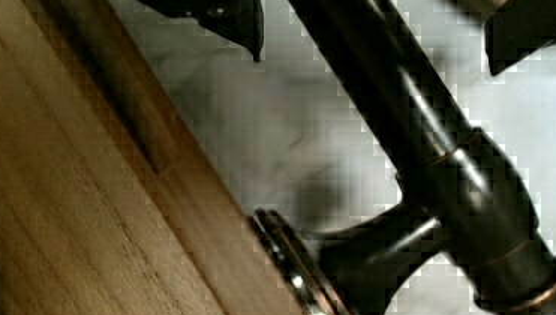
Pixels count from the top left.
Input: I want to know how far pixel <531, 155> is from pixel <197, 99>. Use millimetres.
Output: 148
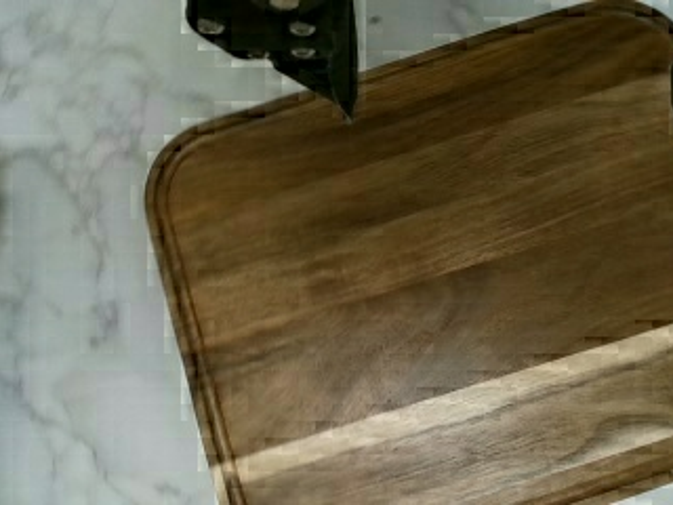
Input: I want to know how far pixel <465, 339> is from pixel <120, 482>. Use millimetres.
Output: 239
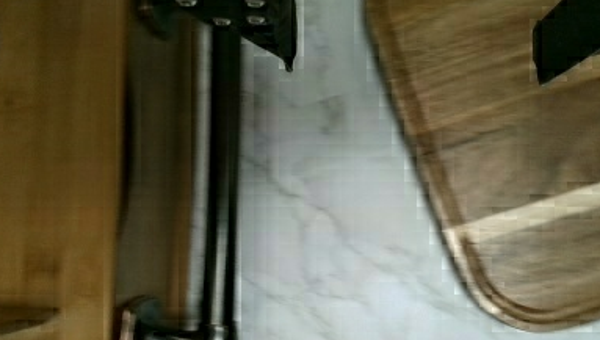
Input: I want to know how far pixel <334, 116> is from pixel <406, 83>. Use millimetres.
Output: 61
